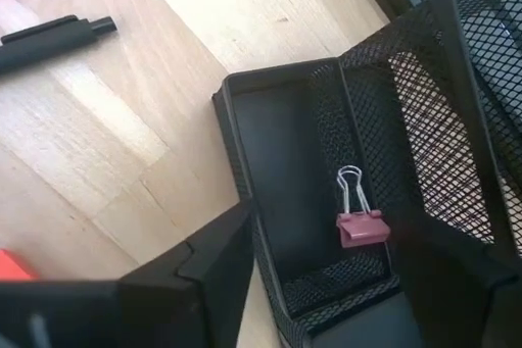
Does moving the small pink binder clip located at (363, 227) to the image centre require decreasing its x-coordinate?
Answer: Yes.
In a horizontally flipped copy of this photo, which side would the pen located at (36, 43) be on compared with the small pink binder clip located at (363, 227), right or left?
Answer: Right.
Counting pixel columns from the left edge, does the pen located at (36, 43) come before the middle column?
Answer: Yes.
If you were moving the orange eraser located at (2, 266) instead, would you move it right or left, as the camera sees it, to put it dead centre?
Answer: Right.
